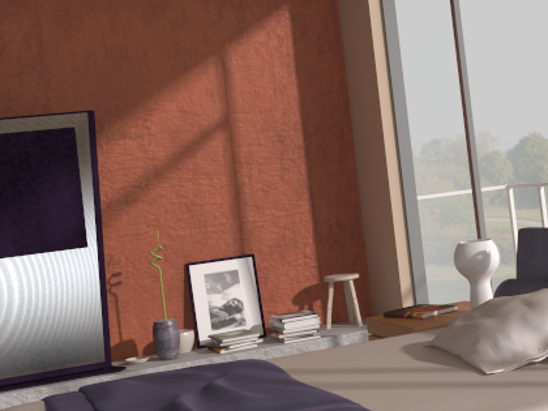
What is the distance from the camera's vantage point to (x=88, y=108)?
7637 mm

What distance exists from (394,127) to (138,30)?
1.80 metres

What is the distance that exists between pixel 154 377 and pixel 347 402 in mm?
1172

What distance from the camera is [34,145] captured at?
715 centimetres

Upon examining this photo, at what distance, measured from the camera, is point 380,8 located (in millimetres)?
7576

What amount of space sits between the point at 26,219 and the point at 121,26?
1.45 metres

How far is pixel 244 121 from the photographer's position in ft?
26.0

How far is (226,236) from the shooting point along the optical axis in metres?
7.88

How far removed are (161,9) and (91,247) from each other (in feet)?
5.50

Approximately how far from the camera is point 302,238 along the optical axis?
8026 millimetres

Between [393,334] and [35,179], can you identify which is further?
[35,179]

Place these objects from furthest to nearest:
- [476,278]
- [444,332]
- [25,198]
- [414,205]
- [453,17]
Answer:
1. [414,205]
2. [25,198]
3. [453,17]
4. [476,278]
5. [444,332]

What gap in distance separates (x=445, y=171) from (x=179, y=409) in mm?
21423

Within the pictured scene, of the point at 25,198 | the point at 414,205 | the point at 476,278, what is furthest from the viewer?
the point at 414,205

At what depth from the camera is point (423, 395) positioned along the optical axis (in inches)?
148

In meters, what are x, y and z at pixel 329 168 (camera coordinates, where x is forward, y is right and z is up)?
(8.08, 0.39, 0.25)

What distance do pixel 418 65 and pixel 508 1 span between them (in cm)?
241

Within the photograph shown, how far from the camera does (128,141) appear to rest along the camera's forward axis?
771 cm

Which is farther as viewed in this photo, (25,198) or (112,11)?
(112,11)

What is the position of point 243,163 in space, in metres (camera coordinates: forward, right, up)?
(7.91, -0.20, 0.28)

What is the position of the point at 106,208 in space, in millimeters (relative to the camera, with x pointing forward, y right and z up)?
(7668, -1067, -8)

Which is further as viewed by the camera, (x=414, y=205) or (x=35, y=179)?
(x=414, y=205)

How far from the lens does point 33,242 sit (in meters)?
7.11
